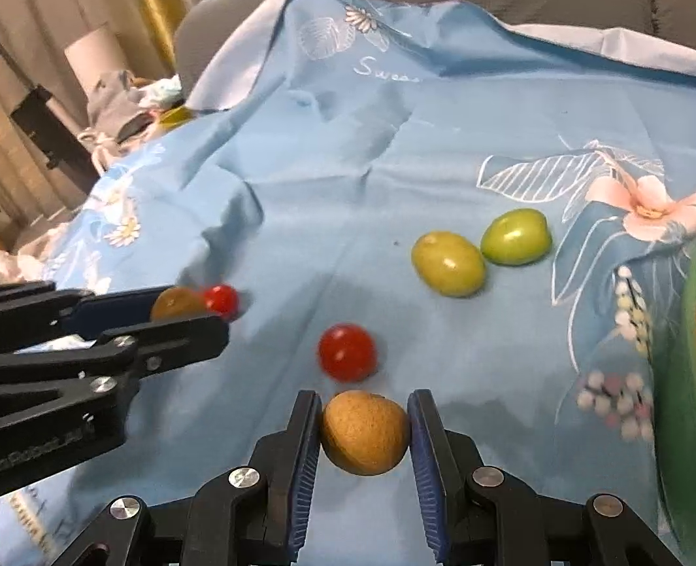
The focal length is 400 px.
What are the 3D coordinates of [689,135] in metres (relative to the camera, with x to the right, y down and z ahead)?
(0.329, -0.148, 0.266)

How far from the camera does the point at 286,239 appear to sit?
312mm

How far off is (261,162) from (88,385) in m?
0.347

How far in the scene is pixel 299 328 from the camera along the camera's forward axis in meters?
0.250

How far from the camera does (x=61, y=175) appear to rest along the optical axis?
1.473 m

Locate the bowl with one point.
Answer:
(694, 373)

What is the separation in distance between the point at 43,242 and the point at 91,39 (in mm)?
625

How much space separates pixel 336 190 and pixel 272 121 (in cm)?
22.7

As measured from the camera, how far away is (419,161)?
28.8cm

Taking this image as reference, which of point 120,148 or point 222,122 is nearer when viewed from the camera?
point 222,122

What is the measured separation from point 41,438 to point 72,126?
1.458 m

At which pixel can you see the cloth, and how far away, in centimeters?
(367, 163), 29.8 centimeters

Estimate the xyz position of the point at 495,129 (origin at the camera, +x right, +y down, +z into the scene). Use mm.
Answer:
(135, -143, 336)

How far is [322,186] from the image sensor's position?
1.011 feet

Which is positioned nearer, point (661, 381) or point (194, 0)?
point (661, 381)

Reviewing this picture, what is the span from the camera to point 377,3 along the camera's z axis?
406mm

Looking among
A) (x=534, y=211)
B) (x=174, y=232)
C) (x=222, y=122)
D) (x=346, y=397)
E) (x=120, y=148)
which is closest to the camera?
(x=346, y=397)

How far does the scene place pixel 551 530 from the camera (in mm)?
59

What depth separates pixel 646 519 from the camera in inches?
3.75
